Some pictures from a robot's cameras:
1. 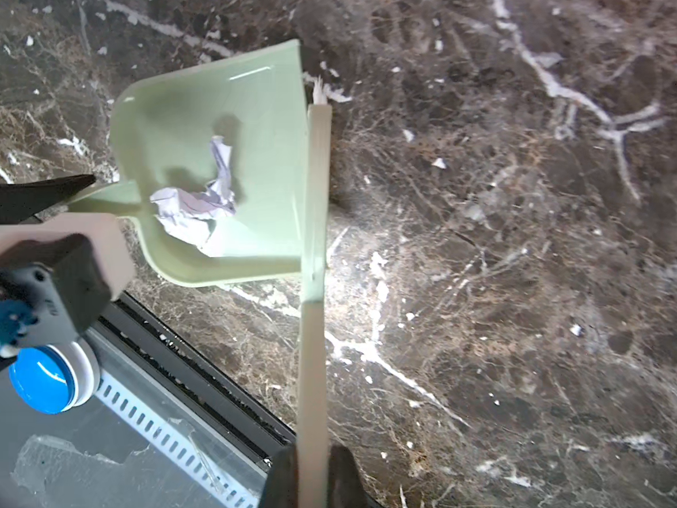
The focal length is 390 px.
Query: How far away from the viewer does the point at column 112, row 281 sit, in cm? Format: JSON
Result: {"answer_cm": 15.3}
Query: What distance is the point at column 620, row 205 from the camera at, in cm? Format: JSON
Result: {"answer_cm": 26.6}
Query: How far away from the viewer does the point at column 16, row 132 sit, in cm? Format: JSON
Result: {"answer_cm": 32.4}
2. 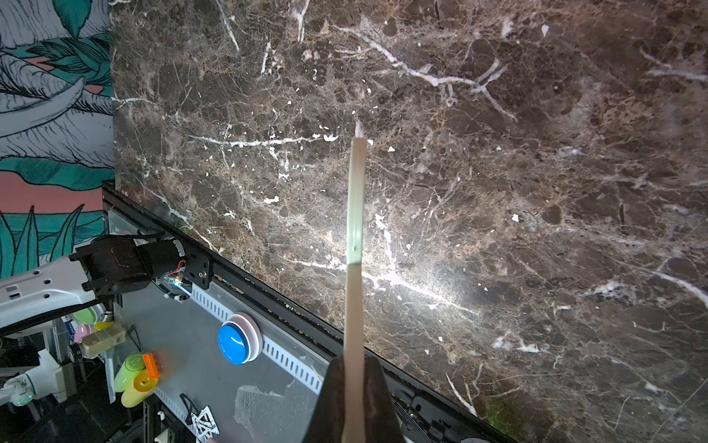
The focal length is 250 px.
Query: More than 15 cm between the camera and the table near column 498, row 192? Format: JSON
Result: {"answer": true}
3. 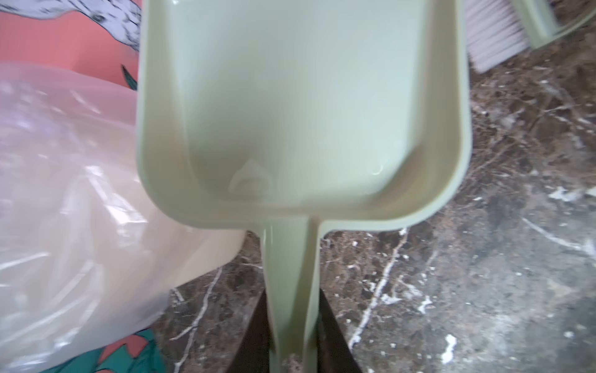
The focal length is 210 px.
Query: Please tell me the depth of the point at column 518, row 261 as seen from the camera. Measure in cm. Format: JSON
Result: {"answer_cm": 20.5}
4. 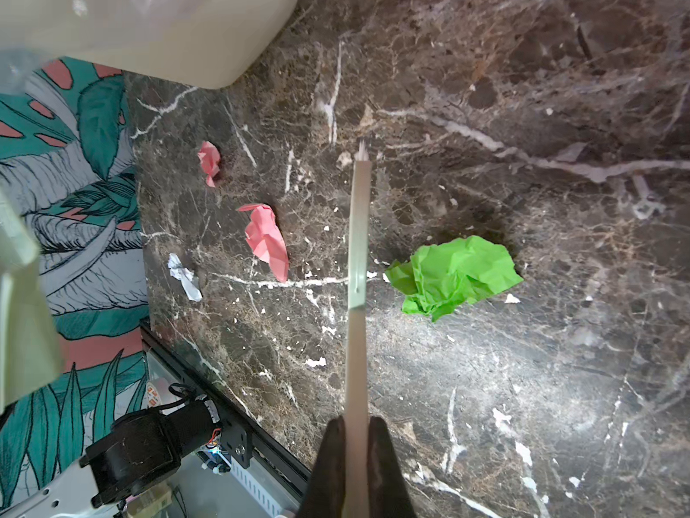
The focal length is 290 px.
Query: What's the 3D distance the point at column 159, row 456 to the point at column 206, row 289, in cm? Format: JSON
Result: {"answer_cm": 20.7}
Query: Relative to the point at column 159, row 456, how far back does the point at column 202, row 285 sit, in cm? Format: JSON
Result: {"answer_cm": 8.2}
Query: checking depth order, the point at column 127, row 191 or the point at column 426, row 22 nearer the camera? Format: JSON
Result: {"answer": "point at column 426, row 22"}
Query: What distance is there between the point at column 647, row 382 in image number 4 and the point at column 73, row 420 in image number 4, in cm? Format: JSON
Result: {"answer_cm": 87.9}
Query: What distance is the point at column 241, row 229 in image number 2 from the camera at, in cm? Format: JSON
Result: {"answer_cm": 43.3}
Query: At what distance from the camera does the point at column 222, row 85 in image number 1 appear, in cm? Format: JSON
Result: {"answer_cm": 23.4}
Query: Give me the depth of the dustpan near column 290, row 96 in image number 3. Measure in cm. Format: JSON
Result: {"answer_cm": 9.4}
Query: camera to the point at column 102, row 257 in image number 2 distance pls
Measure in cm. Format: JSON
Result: {"answer_cm": 39.0}
